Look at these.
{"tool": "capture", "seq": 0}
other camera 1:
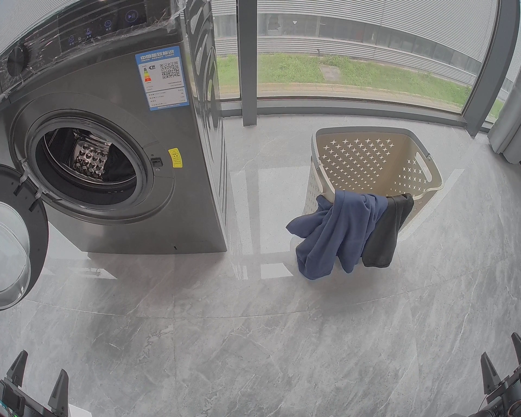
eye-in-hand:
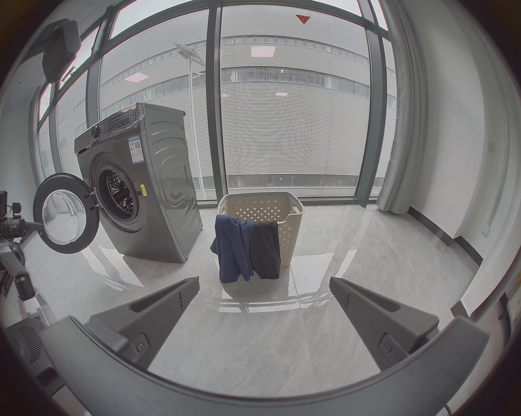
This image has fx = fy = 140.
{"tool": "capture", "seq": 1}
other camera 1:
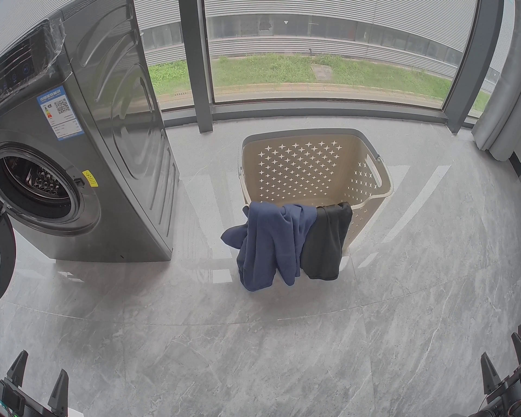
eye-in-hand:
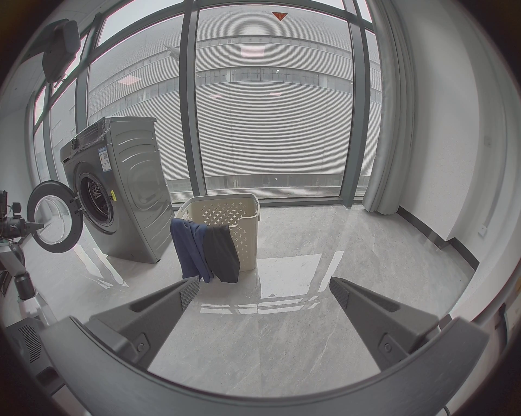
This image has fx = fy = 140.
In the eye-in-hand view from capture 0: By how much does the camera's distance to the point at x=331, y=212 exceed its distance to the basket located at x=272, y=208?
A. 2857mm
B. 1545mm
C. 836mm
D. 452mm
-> D. 452mm
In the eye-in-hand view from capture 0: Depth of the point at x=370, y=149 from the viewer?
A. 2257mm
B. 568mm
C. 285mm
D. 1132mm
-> D. 1132mm
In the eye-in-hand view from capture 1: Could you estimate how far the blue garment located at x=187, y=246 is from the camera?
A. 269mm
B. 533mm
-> B. 533mm
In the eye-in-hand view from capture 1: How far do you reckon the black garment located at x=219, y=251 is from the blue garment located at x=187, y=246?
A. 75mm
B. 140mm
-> B. 140mm
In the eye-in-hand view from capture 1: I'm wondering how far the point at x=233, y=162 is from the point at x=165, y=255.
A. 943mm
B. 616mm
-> A. 943mm
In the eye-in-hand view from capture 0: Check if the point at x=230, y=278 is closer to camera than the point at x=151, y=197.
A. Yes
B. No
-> B. No
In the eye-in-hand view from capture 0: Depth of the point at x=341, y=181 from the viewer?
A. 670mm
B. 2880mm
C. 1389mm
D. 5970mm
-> C. 1389mm
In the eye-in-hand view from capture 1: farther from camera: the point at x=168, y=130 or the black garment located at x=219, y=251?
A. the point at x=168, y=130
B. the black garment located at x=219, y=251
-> A. the point at x=168, y=130
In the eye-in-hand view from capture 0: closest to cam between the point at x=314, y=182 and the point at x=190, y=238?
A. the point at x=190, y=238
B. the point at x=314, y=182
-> A. the point at x=190, y=238
